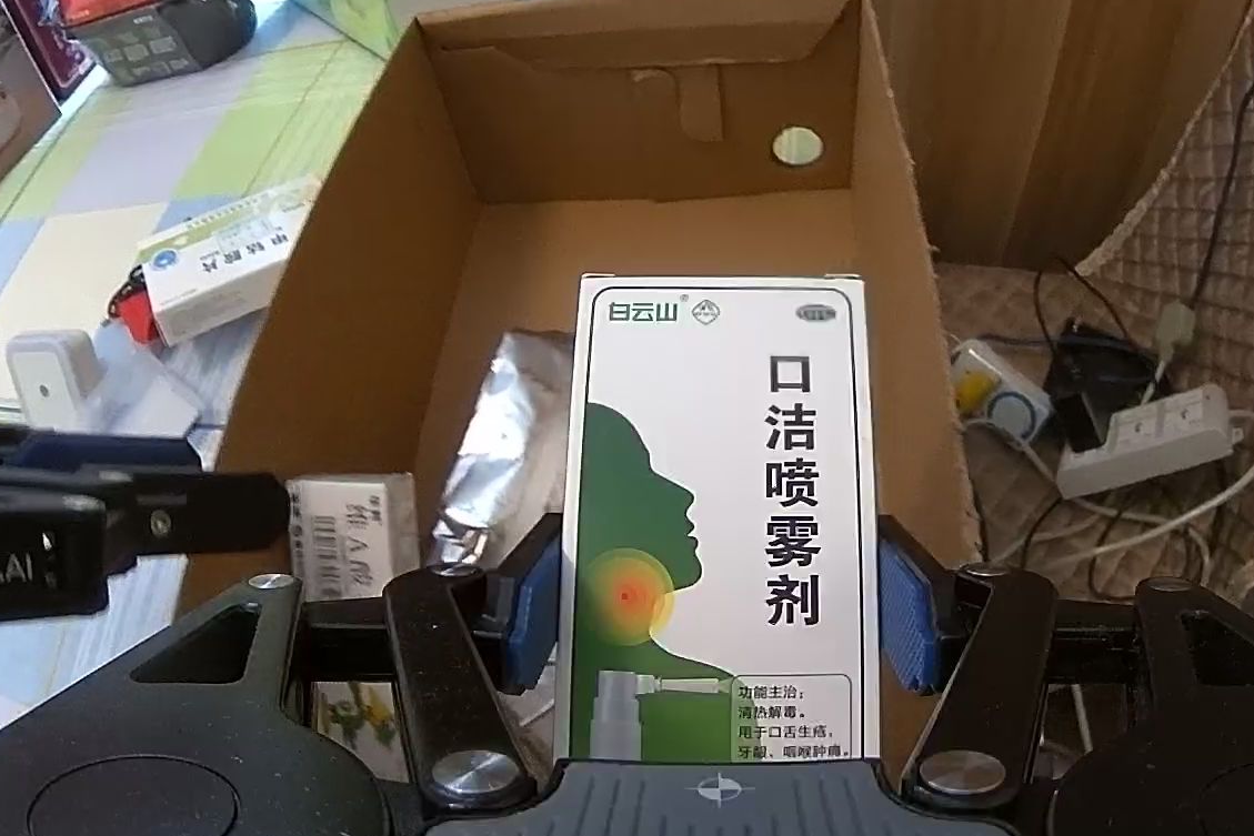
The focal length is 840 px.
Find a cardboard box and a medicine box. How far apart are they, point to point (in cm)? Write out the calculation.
Cardboard box: pixel (525, 148), depth ≈ 41.4 cm
Medicine box: pixel (716, 590), depth ≈ 12.3 cm
Gap across the image ≈ 16.7 cm
Depth gap = 41.4 - 12.3 = 29.1 cm
Total distance = √(gap across the image² + depth gap²) = √(16.7² + 29.1²) = 33.6 cm
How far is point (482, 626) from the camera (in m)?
0.096
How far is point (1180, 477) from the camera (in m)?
0.609
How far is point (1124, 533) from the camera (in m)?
0.618
